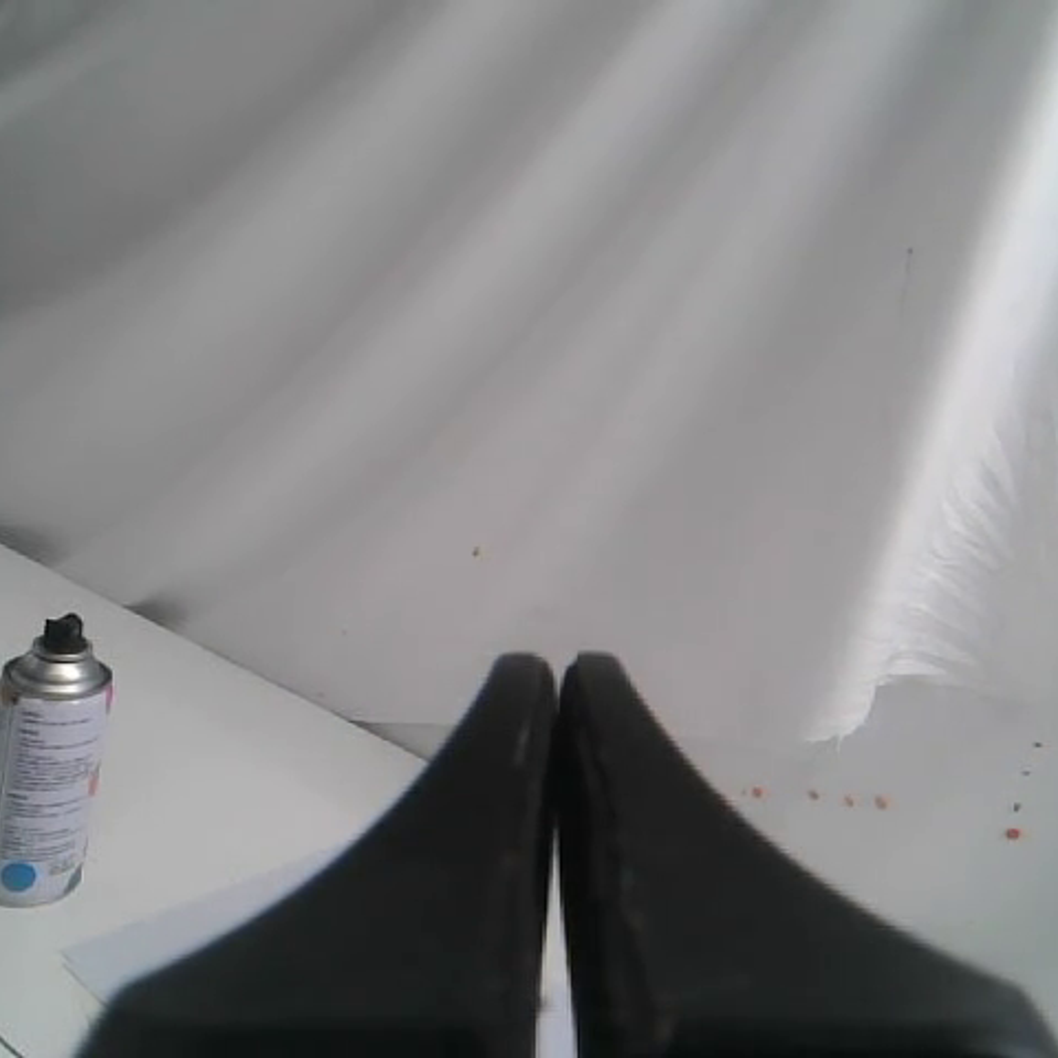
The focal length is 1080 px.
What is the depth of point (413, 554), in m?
0.870
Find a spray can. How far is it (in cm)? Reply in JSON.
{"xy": [38, 774], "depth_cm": 59.5}
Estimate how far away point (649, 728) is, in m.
0.096
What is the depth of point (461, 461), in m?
0.834
